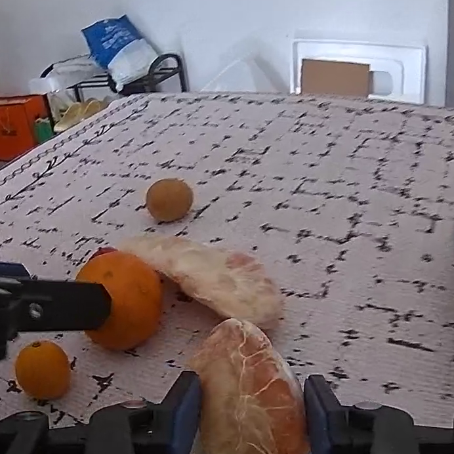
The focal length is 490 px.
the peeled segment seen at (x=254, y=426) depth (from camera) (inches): 4.6
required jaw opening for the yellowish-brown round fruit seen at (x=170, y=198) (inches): 1.1
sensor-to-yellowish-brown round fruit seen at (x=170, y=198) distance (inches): 10.9
